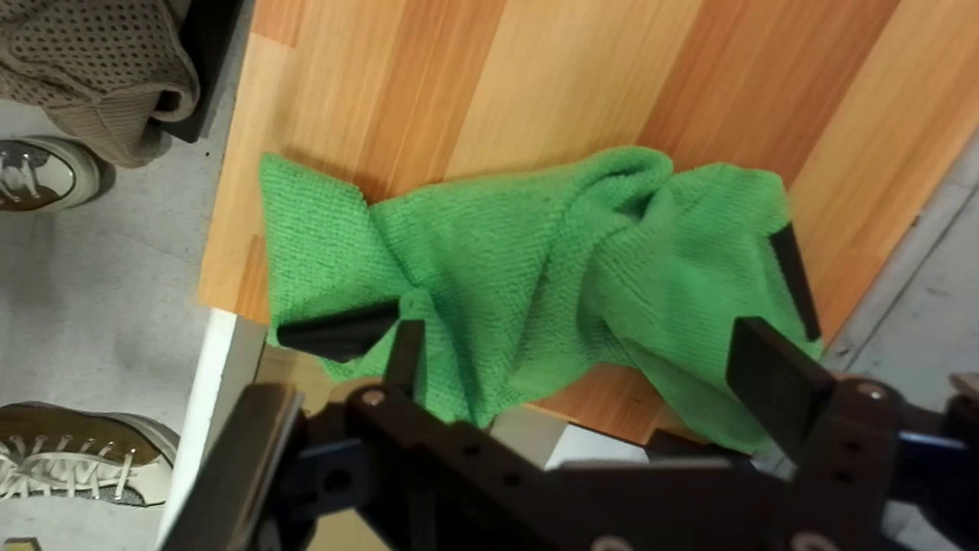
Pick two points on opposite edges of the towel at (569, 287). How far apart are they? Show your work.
Real size: about 19.0 cm
Endpoints: (269, 258), (811, 311)
Size in the image = sqrt((811 - 269)^2 + (311 - 258)^2) = 545 px
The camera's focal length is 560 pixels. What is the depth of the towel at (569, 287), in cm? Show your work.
Depth = focal length * real size / size in the image = 560 * 19.0 / 545 = 19.5 cm
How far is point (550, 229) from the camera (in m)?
0.183
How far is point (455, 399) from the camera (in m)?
0.202
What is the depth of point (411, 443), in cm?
9.3
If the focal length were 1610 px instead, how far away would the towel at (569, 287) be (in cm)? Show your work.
Depth = focal length * real size / size in the image = 1610 * 19.0 / 545 = 56.1 cm
